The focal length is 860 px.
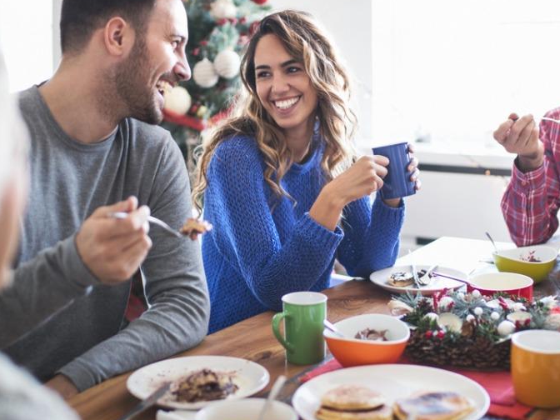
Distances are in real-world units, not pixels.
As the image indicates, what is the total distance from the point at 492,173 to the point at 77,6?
250cm

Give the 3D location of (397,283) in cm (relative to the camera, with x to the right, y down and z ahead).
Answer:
(28, 17, 204)

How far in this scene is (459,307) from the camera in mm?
1599

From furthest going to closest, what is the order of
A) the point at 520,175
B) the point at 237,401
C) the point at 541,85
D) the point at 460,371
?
the point at 541,85
the point at 520,175
the point at 460,371
the point at 237,401

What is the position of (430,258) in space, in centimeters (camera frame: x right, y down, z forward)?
(41, 13, 236)

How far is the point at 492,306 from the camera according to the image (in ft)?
5.21

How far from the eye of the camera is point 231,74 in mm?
3729

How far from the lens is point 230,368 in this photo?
4.79ft

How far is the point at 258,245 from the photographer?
6.71ft

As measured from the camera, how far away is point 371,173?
205 centimetres

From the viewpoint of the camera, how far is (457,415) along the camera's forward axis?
47.3 inches

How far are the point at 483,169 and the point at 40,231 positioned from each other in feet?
8.68

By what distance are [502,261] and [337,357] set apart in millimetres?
768

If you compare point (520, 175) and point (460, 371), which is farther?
point (520, 175)

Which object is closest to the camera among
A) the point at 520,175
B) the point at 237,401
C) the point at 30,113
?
the point at 237,401

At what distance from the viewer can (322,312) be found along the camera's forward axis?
1.52 metres

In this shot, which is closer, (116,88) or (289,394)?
(289,394)

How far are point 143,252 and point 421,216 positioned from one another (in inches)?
114

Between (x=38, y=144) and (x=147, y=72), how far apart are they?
0.29 metres

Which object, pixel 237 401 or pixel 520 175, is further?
pixel 520 175

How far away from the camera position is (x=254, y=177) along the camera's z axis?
2.16 metres

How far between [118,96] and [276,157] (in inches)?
21.1

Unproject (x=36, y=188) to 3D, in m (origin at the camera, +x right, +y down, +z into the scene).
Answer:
(-0.49, -0.04, 1.78)
